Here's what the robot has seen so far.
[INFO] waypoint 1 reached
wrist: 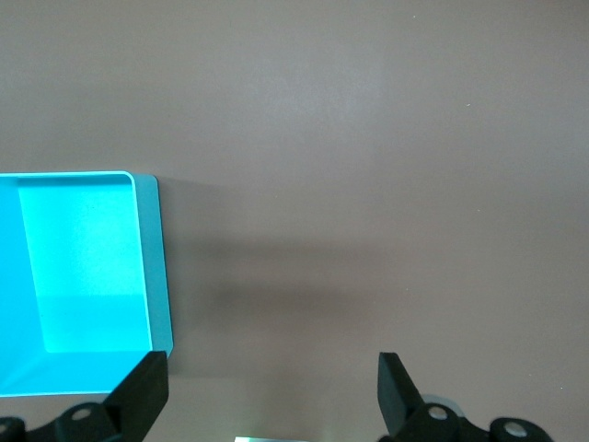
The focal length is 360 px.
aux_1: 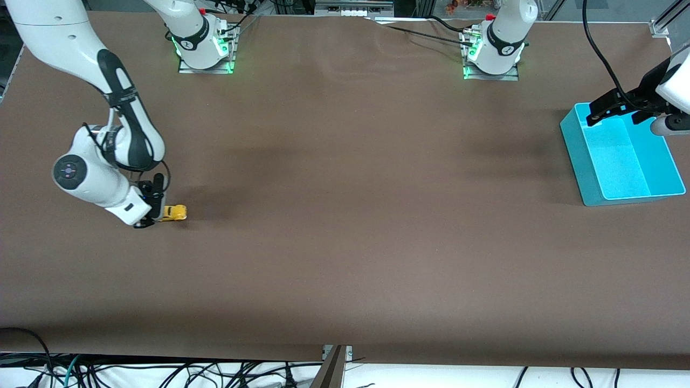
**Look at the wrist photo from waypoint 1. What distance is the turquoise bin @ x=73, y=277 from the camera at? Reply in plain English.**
59.3 centimeters or so.

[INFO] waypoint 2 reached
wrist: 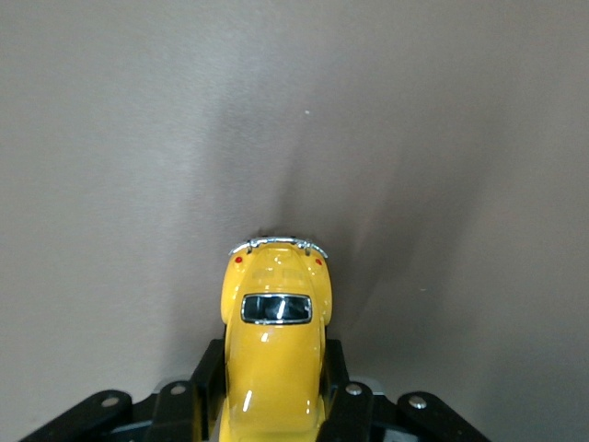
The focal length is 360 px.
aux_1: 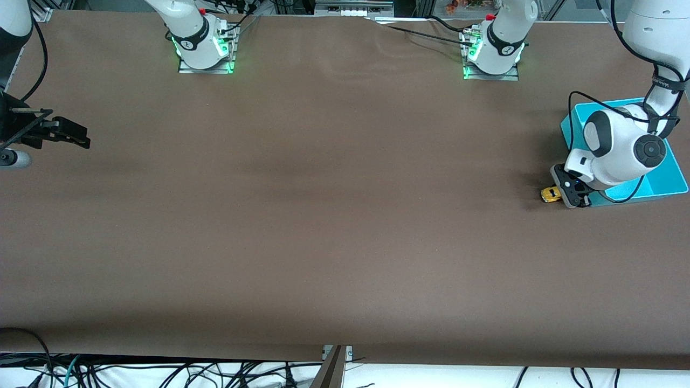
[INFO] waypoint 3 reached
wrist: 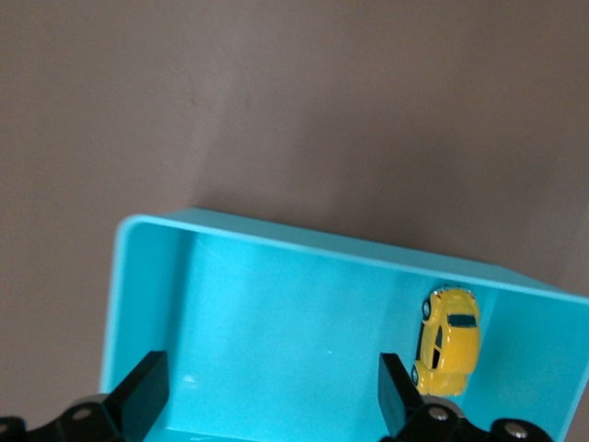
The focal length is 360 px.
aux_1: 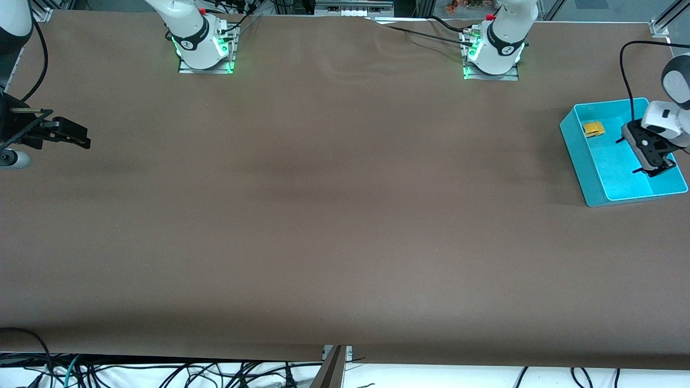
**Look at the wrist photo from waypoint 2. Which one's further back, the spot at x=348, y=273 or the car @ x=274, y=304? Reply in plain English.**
I'd go with the spot at x=348, y=273.

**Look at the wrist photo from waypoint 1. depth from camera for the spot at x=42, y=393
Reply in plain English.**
Approximately 52.5 centimeters.

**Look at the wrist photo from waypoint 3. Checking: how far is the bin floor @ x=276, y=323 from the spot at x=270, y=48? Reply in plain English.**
approx 23.9 centimeters

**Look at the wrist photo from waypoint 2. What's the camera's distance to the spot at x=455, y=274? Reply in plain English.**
17.0 centimeters, roughly.

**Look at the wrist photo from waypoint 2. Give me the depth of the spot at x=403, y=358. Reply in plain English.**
17.5 centimeters or so.

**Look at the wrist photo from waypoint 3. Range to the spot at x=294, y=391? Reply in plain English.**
I'd estimate 34.5 centimeters.

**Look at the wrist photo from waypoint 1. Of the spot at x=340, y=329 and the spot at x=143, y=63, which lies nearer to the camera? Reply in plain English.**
I'd say the spot at x=143, y=63.

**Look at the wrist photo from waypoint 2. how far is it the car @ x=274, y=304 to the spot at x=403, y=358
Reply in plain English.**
They're about 8.1 centimeters apart.

